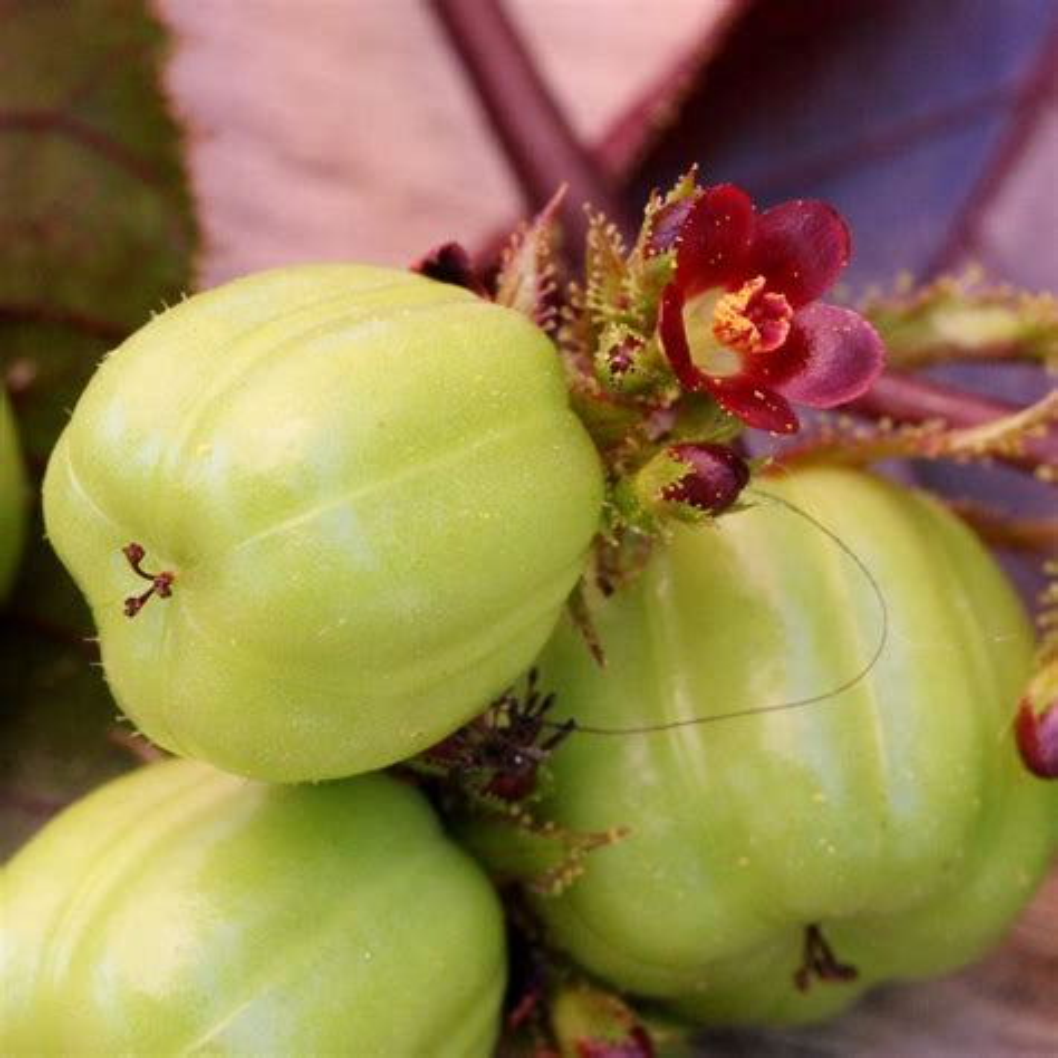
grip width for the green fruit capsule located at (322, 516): 11 millimeters.
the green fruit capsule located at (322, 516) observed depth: 59 millimeters.
